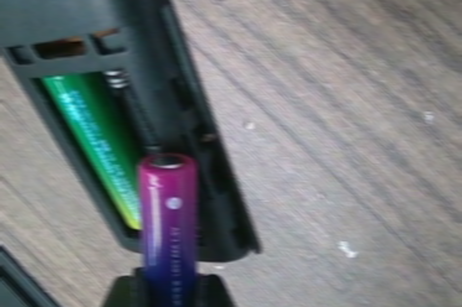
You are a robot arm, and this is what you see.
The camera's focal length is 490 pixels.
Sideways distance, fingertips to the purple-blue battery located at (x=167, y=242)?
0.5 cm to the left
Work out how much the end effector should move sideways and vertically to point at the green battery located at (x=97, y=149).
1.9 cm to the left, then 2.8 cm up
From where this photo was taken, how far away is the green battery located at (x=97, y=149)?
9.4 cm
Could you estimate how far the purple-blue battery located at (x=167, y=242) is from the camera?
8.3 cm
